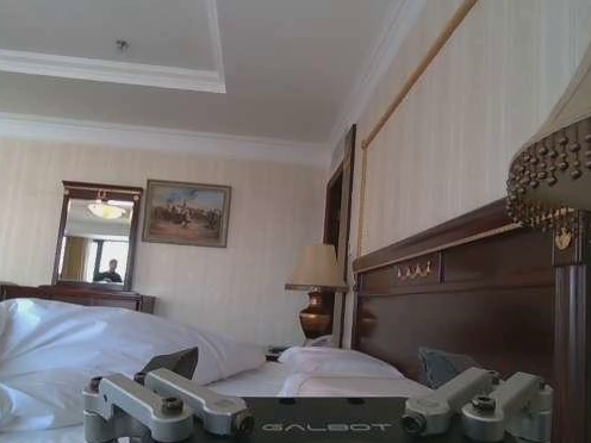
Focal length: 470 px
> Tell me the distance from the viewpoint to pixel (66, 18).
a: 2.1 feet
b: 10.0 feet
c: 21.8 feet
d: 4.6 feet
b: 10.0 feet
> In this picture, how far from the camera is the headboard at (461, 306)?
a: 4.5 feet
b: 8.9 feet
a: 4.5 feet
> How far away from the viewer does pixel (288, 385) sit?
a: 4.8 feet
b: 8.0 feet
a: 4.8 feet
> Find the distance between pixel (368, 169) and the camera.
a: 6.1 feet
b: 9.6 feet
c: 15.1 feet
b: 9.6 feet
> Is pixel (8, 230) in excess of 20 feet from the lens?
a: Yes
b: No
b: No
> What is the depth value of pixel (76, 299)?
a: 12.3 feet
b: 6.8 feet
a: 12.3 feet
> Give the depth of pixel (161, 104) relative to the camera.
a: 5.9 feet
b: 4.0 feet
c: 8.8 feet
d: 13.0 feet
d: 13.0 feet
